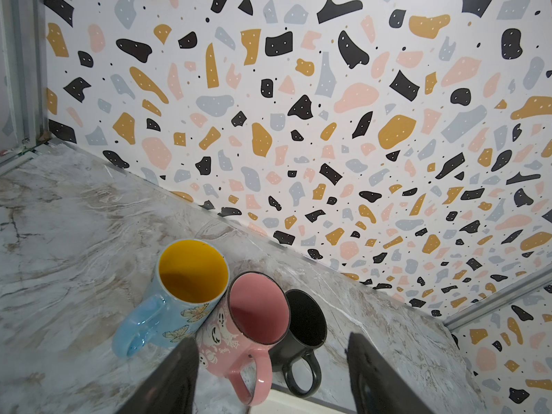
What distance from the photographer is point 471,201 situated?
52.9 centimetres

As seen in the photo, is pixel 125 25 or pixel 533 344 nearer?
pixel 125 25

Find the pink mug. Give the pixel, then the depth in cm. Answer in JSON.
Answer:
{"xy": [252, 323], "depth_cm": 33.5}

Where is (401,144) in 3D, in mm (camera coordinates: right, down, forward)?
(244, -113, 459)

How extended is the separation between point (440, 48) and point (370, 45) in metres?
0.11

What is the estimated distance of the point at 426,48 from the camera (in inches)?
14.71

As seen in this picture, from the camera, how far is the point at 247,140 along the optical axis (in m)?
0.46

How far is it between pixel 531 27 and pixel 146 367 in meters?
0.69

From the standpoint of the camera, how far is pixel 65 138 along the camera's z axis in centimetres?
45.3

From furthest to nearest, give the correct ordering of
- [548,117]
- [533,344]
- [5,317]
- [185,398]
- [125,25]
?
[533,344], [548,117], [125,25], [5,317], [185,398]

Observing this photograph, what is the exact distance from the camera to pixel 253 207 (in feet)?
1.78

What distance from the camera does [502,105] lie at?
419 millimetres

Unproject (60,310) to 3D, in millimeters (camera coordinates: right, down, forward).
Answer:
(-256, 114, 267)

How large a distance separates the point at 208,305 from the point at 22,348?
0.19 meters

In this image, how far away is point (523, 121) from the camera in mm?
434

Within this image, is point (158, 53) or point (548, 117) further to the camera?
point (548, 117)

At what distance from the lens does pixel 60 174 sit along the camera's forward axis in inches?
15.19

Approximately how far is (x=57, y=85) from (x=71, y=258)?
0.29 metres
